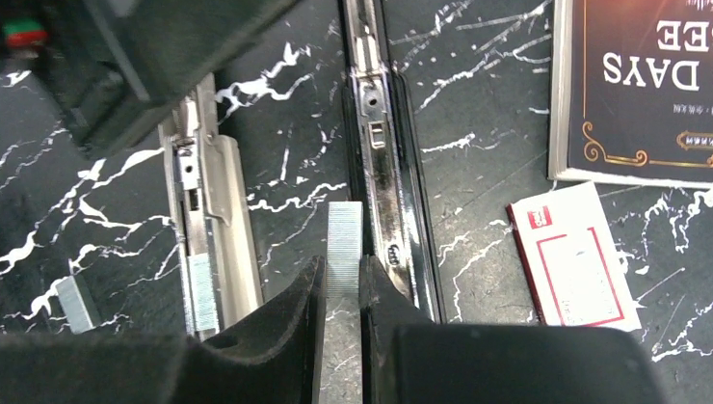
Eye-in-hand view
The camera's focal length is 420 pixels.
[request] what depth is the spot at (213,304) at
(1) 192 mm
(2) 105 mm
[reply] 1
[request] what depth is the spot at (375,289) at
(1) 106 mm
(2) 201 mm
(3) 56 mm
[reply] 1
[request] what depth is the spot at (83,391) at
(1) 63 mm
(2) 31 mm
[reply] 2
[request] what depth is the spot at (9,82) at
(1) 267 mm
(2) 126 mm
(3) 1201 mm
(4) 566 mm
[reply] 1
